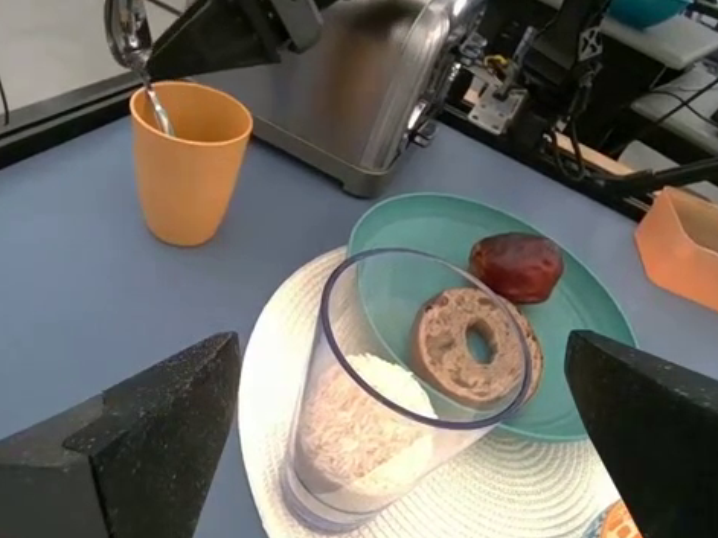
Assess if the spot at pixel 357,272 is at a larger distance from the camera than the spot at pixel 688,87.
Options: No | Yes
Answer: No
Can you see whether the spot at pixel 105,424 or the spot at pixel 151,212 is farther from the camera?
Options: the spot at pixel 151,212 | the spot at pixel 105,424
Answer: the spot at pixel 151,212
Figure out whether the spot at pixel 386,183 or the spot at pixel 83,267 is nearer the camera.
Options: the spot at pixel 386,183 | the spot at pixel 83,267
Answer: the spot at pixel 83,267
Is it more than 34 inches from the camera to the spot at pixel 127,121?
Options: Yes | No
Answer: No
